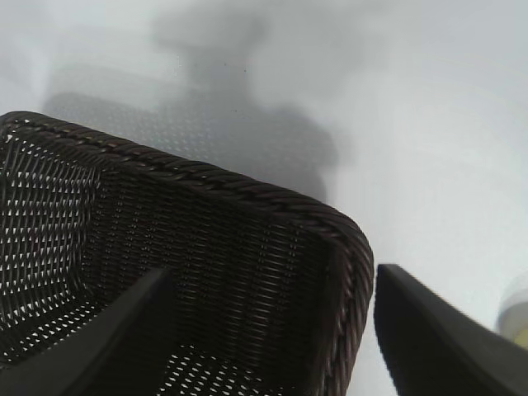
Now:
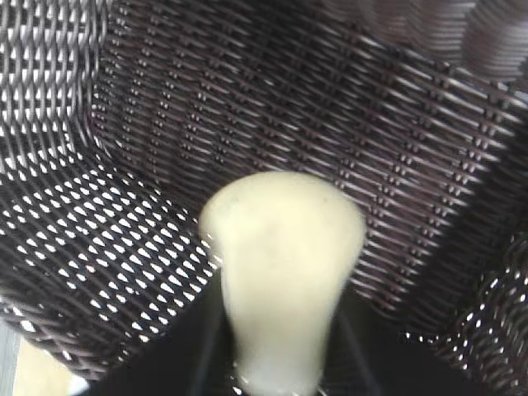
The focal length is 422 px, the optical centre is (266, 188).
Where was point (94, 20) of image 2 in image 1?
[83, 213]
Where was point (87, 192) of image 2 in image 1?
[78, 319]
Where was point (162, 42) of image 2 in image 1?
[123, 220]
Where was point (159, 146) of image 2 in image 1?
[124, 282]
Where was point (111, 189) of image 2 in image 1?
[94, 316]
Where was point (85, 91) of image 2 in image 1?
[77, 254]
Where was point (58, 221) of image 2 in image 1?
[60, 339]
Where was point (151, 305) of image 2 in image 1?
hidden
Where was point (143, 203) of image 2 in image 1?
hidden
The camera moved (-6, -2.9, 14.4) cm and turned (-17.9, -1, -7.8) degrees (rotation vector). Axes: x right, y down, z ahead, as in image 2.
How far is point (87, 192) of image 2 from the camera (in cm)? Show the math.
Match in image 1: (78, 319)
Lens distortion: small
Corrected for the turn = (78, 319) rotated by (17.9, 1, 7.8) degrees = (87, 158)
Disparity in y = 158 - 192 = -34 px
Pixels from centre = 158 - 188 = -30 px
Depth = (focal length * move down - pixels from centre * move ahead) / disparity = (422 * (-2.9) - (-30) * 14.4) / (-34) = (-1223.8 - (-432)) / (-34) = -791.8 / (-34) = 23.3 cm
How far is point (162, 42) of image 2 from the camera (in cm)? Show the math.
Match in image 1: (123, 220)
Lens distortion: small
Corrected for the turn = (123, 220) rotated by (17.9, 1, 7.8) degrees = (133, 67)
Disparity in x = 133 - 162 = -29 px
Pixels from centre = 133 - 266 = -133 px
Depth = (focal length * move right - pixels from centre * move ahead) / disparity = (422 * (-6) - (-133) * 14.4) / (-29) = (-2532 - (-1915.2)) / (-29) = -616.8 / (-29) = 21.3 cm
